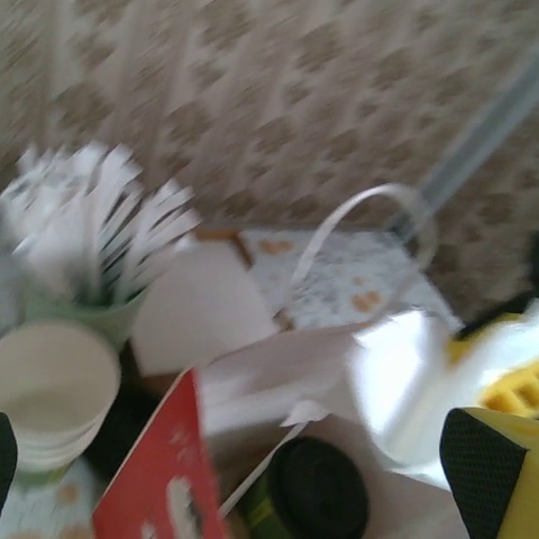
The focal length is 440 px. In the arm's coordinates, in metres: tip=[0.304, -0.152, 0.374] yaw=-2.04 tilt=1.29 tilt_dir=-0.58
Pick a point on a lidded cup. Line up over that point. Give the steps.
Lidded cup: pixel (309, 489)
Spot straight below the gripper: below the image
Gap right in the image ≈ 0.159 m
Gap up in the image ≈ 0.086 m
Image right, in the arm's axes = (cos(yaw), sin(yaw)) = (cos(-2.04), sin(-2.04)) = (-0.452, -0.892)
Image up, in the arm's axes = (-sin(yaw), cos(yaw)) = (0.892, -0.452)
Move = gap right × image right + gap up × image up = 0.159 × (-0.452, -0.892) + 0.086 × (0.892, -0.452) = (0.005, -0.181) m
Goal = tip + move = (0.304, -0.152) + (0.005, -0.181) = (0.309, -0.333) m
Length of the move = √(0.005² + (-0.181)²) = 0.181 m
Lined up to begin with (within 0.02 m)? 0.181 ≥ 0.02, so no
